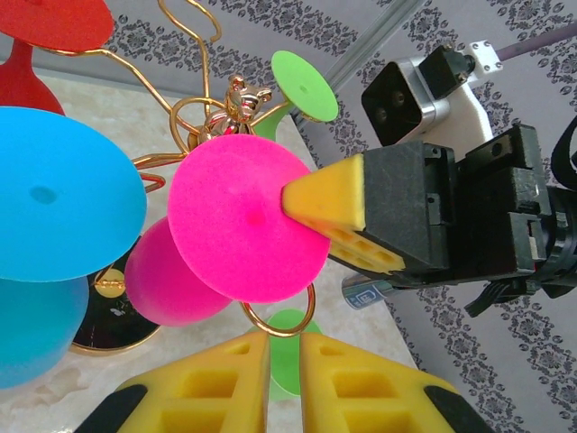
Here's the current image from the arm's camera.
Prompt: Which is closer: the spot at column 416, row 51, the spot at column 250, row 301?
Response: the spot at column 250, row 301

Prompt: Estimate the distance between the camera and the spot at column 326, row 39.
Response: about 74.3 centimeters

Prompt: How far does the camera sit from the spot at column 372, row 222?
Response: about 14.7 centimeters

Prompt: depth from camera for the spot at column 471, row 78
Response: about 19.2 centimeters

Prompt: So how far away from us is the spot at column 477, row 279 in this picture?
Response: about 15.1 centimeters

Prompt: Depth estimate for the spot at column 156, row 283, please.
Response: about 22.0 centimeters

